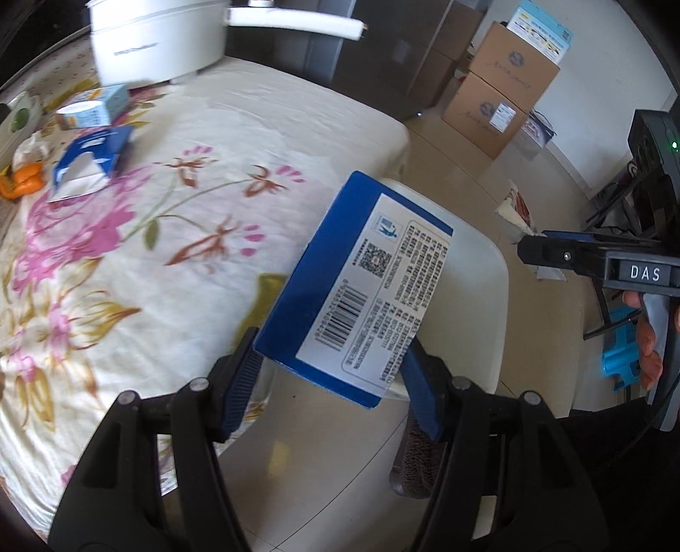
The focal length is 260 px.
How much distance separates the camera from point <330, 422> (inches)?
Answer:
15.4 in.
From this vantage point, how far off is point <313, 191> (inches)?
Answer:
7.6 in.
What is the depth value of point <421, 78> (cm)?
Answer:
64.5 cm.
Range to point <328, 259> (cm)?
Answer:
10.1 cm.
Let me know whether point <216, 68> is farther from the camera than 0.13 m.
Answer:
Yes.
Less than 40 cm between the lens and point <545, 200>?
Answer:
No.
